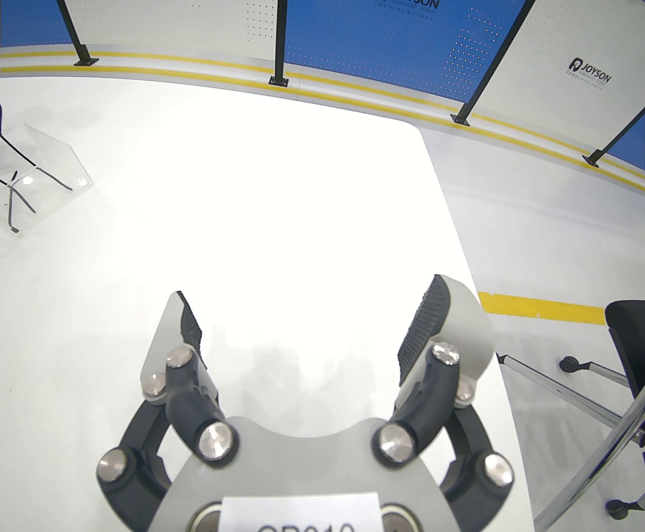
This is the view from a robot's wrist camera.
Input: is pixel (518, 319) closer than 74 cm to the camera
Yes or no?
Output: No.
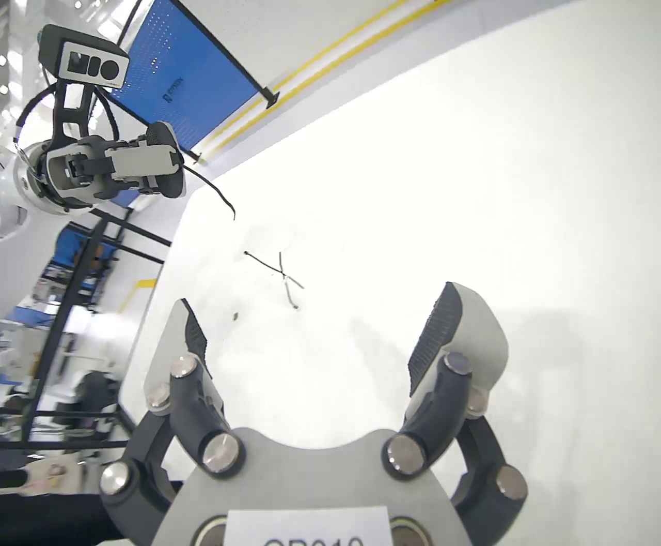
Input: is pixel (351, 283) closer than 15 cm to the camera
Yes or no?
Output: No.
